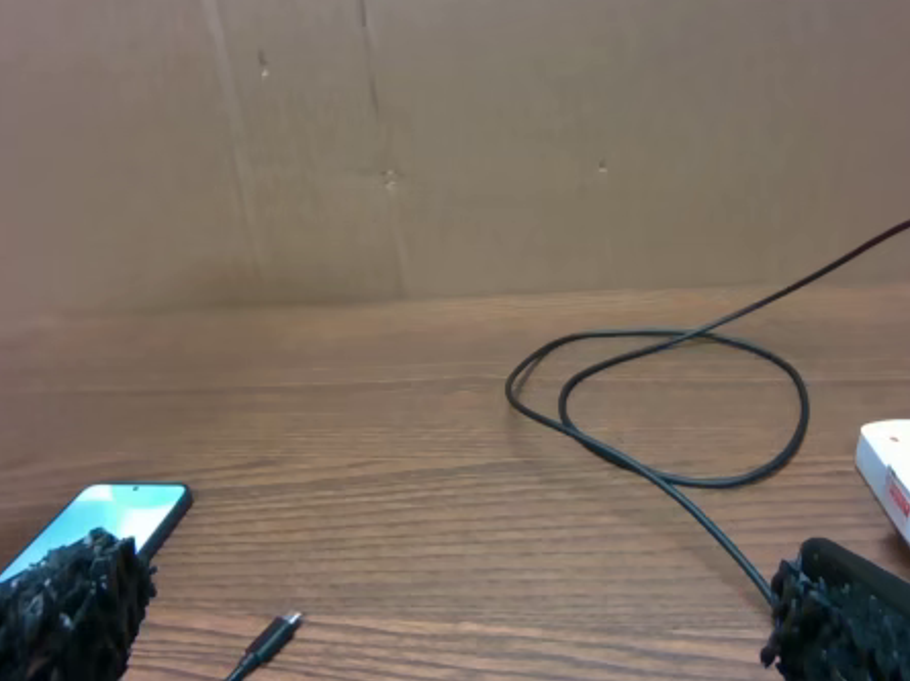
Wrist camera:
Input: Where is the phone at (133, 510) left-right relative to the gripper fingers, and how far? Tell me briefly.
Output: Close to 7.9 inches left.
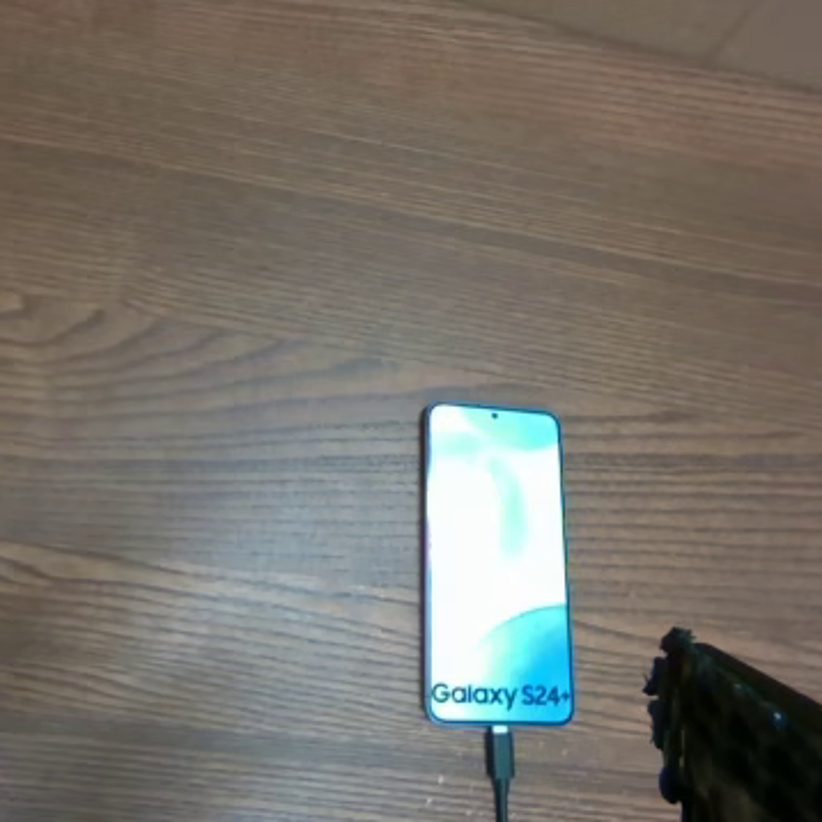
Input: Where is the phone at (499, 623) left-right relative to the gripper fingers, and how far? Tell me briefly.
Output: Close to 3.7 inches right.
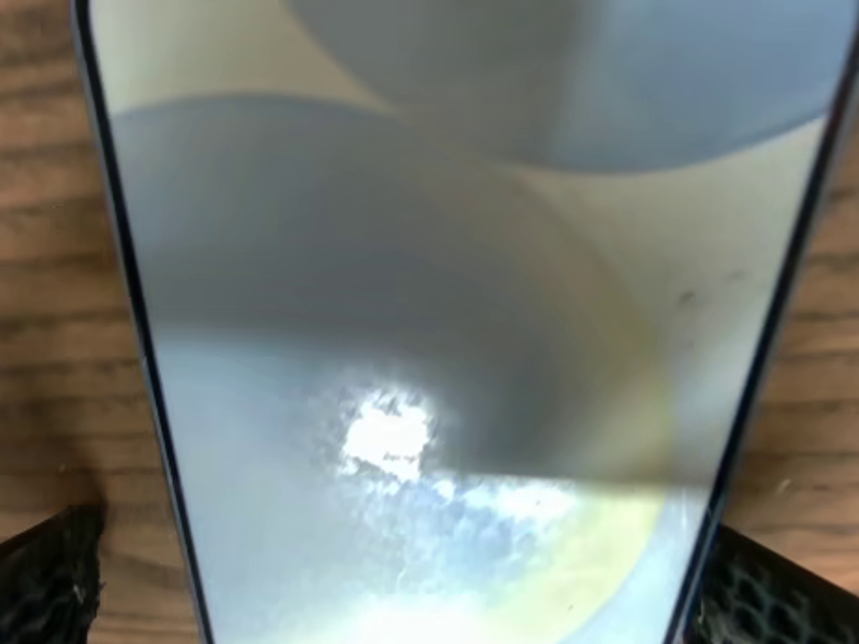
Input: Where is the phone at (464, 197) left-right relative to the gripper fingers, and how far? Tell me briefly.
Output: Close to 0.3 inches right.
